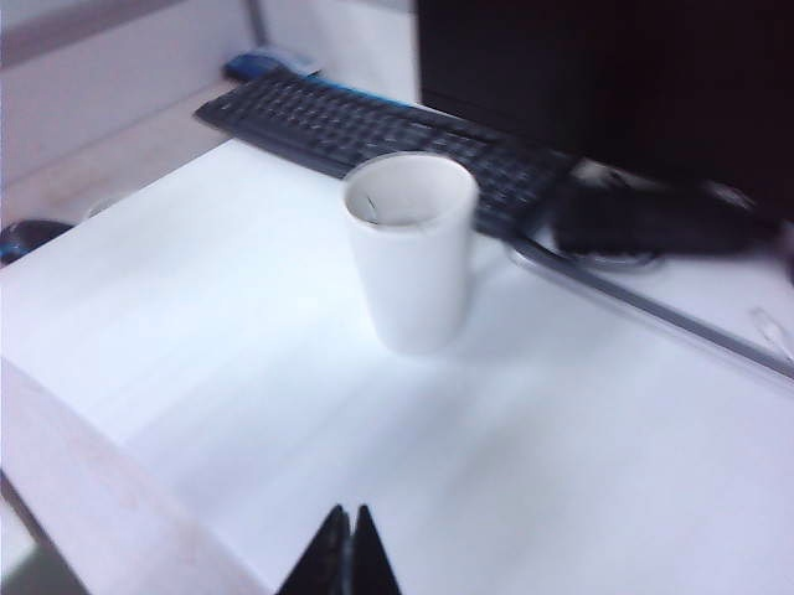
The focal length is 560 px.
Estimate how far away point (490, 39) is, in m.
0.418
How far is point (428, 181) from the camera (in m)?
0.377
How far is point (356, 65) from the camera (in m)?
0.802
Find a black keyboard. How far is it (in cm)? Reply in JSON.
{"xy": [329, 127], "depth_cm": 61.3}
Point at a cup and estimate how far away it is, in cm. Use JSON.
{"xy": [410, 201], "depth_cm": 38.8}
